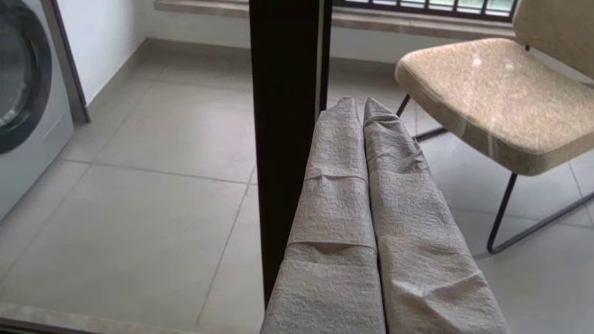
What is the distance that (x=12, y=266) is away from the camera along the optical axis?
1506 mm

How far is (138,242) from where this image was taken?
1567 mm

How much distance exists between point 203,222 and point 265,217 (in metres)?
0.843

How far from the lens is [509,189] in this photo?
1.387 meters

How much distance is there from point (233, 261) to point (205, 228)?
162 millimetres

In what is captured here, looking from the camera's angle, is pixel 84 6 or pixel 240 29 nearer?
pixel 84 6

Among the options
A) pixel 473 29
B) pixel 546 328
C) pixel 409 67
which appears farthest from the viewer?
pixel 473 29

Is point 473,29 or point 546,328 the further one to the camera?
point 473,29

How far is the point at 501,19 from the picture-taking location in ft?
6.885

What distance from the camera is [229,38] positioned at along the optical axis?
2.278 metres

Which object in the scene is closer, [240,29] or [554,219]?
[554,219]

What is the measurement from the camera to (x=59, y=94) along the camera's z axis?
1.741m

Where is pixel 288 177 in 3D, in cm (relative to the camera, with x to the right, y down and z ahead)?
(-1.1, 1.7, 76.4)

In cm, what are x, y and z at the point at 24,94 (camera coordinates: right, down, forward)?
(-82.4, -21.8, 156.8)

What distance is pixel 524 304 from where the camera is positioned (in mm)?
1388

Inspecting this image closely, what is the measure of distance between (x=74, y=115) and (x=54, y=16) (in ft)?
1.228

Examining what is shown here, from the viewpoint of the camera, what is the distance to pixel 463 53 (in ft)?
5.454

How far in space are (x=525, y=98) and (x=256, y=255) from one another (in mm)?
931

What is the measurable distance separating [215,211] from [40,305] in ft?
1.800

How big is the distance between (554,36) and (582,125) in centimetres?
42.7

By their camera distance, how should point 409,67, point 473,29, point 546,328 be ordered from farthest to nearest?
point 473,29
point 409,67
point 546,328

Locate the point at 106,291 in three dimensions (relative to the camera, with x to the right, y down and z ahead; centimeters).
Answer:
(-52.4, 34.8, 144.0)

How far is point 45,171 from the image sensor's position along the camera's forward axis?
1.769m
